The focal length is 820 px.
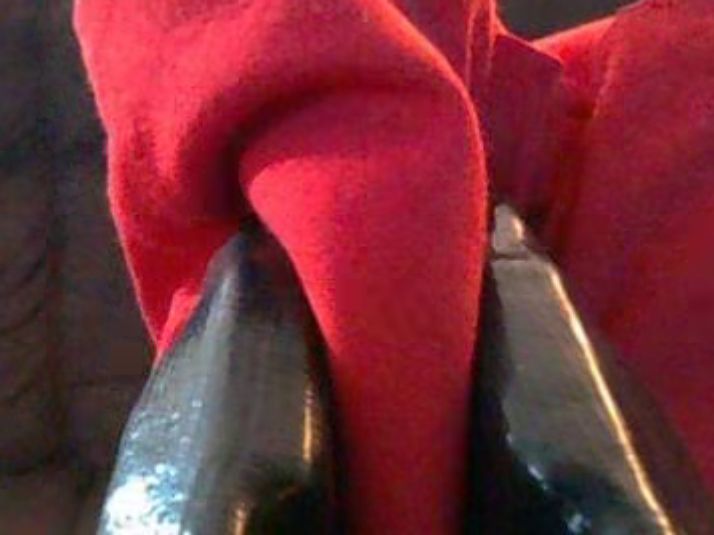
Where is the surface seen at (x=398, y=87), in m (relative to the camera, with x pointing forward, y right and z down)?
(0.069, 0.004, -0.016)

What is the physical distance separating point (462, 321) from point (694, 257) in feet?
0.167

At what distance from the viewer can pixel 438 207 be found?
6.4 centimetres

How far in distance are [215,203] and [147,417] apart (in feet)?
0.090

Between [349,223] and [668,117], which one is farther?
[668,117]

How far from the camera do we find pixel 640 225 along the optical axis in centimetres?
10.3

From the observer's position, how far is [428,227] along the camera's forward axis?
0.207 ft

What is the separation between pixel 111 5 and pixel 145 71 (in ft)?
0.036

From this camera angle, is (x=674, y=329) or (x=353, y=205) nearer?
(x=353, y=205)

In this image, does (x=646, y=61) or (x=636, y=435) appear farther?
(x=646, y=61)

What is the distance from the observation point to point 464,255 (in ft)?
0.210

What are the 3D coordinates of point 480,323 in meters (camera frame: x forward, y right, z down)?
(0.066, 0.010, 0.004)

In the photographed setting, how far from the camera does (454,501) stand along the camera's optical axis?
6.4 centimetres

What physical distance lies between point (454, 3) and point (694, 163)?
3.9cm

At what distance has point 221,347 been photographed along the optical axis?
6.1 centimetres

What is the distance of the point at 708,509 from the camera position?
0.059 m

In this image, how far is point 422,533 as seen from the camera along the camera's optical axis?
6.4 centimetres

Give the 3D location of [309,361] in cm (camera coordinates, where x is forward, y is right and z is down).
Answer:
(6.2, -0.4, 0.7)

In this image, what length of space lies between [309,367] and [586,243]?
53mm

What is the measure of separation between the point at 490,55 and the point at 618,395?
0.051 m

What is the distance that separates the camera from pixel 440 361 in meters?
0.062
